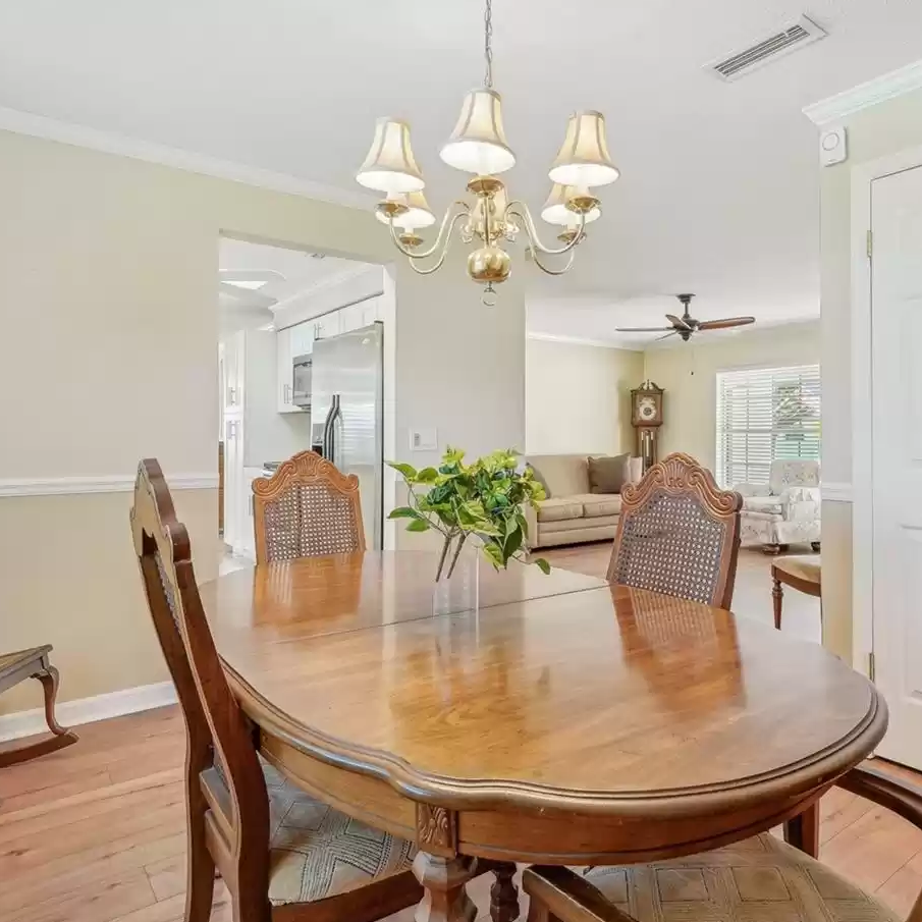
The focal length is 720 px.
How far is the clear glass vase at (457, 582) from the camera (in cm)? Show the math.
Edge pixels: (467, 539), (457, 611)
Real size ≈ 19.5 cm
Size in the image = √((467 − 457)² + (611 − 539)²) = 73 px
Distance = focal length × real size ÷ size in the image = 720 × 19.5 ÷ 73 = 192.3 cm
